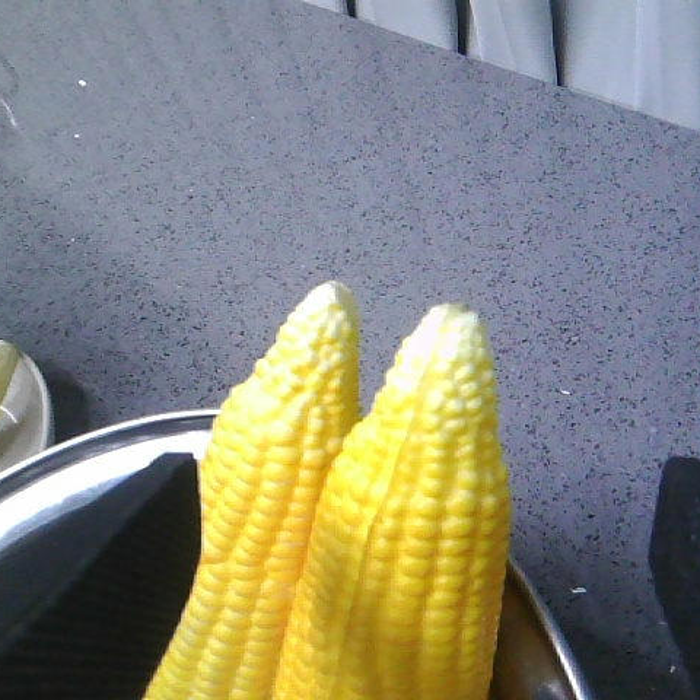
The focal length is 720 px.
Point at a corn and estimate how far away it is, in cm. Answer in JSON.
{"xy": [394, 619], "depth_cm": 14.2}
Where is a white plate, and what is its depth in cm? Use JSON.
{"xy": [21, 433], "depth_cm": 39.8}
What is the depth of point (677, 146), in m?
0.445
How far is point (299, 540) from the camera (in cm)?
17.4
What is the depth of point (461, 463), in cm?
14.0
